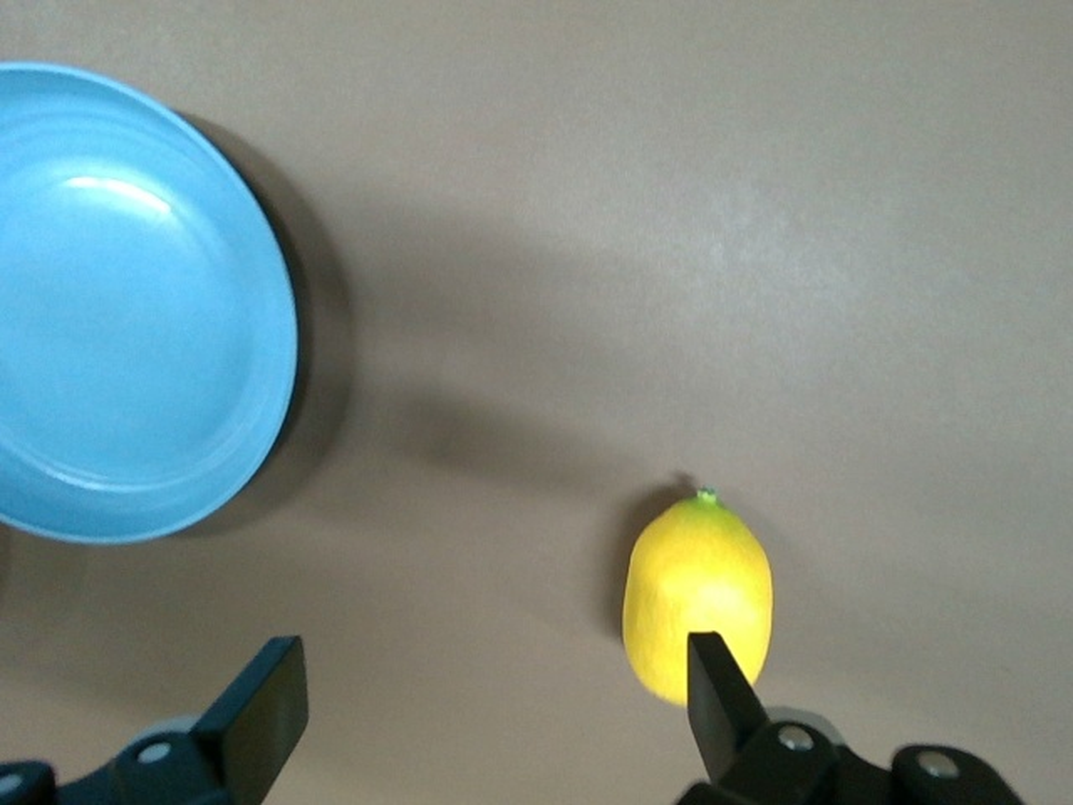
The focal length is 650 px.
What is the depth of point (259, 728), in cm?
12.4
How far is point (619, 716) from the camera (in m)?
0.323
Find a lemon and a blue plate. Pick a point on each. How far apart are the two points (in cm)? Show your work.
Lemon: pixel (696, 579), depth ≈ 24.9 cm
Blue plate: pixel (118, 302), depth ≈ 28.5 cm
Offset across the image ≈ 27.2 cm
Depth offset = 28.5 - 24.9 = 3.6 cm
Distance = √(offset across the image² + depth offset²) = √(27.2² + 3.6²) = 27.4 cm
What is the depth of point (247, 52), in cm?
26.6
